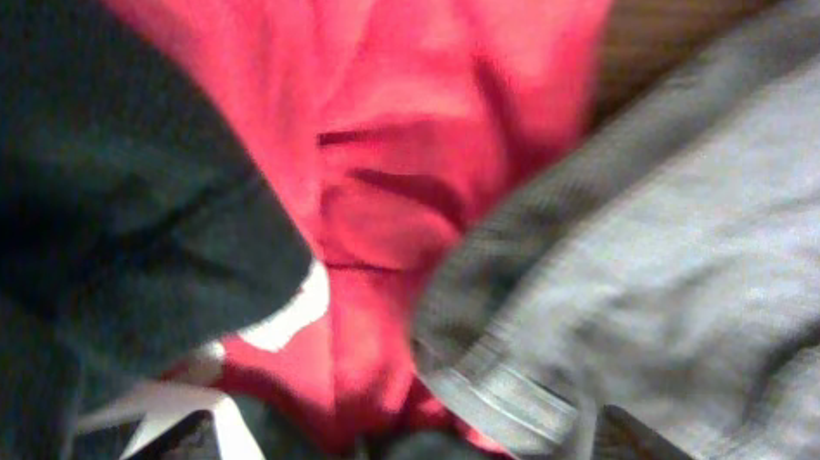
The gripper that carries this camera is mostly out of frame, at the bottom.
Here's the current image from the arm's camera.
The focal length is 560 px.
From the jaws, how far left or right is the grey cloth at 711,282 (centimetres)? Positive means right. +8.4
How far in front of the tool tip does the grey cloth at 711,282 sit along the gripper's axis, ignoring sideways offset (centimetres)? 6.4
